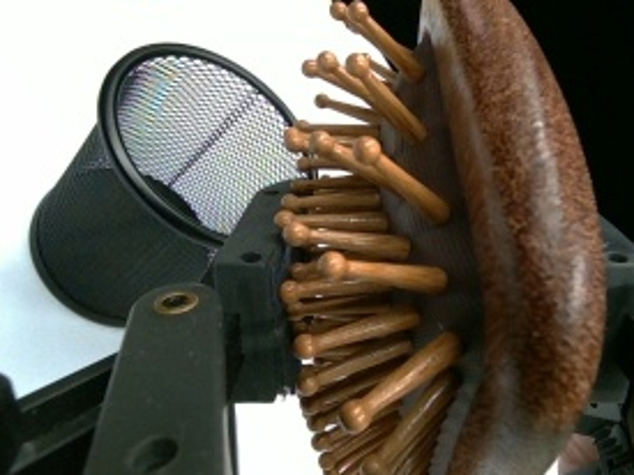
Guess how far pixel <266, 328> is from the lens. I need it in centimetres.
8.3 cm or so.

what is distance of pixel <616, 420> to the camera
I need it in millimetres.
Its depth is about 179 mm.

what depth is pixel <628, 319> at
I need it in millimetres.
Pixel <628, 319> sits about 77 mm away.

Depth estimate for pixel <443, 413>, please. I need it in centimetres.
Roughly 7.3 cm.

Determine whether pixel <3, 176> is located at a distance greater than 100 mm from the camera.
yes

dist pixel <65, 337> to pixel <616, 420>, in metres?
They're about 0.228 m apart.

